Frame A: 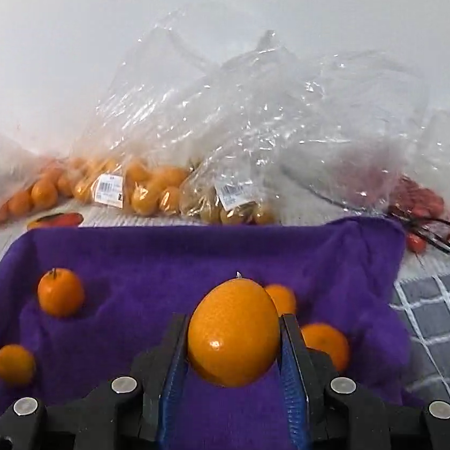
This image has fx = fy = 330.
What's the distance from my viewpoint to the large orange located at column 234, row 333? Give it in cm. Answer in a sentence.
Seen from the camera, the large orange located at column 234, row 333 lies at a depth of 9.9cm.
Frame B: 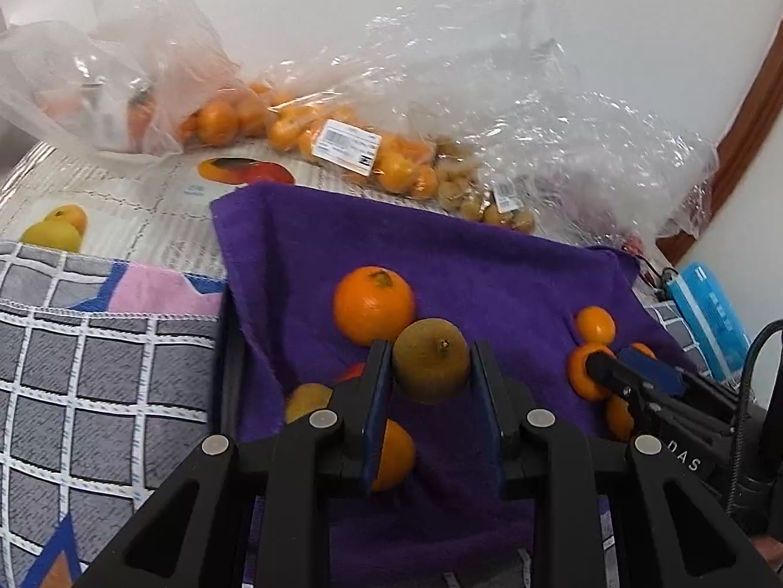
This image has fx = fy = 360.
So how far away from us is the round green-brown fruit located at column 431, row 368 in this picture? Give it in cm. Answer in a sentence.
From the viewpoint of this photo, the round green-brown fruit located at column 431, row 368 is 10.6cm away.
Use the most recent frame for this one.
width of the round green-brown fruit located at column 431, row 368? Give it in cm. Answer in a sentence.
Side to side, the width of the round green-brown fruit located at column 431, row 368 is about 2.5cm.
